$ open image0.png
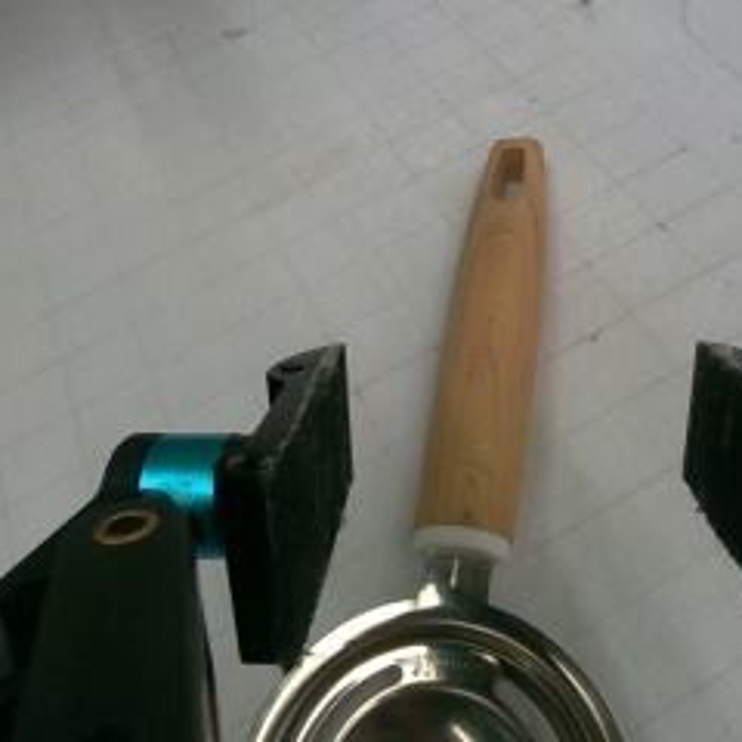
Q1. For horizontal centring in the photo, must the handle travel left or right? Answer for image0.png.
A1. left

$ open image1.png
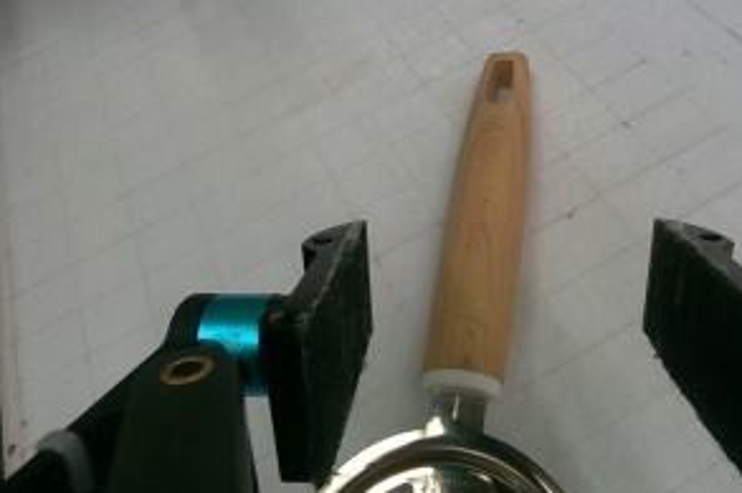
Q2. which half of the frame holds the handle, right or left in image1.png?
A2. right

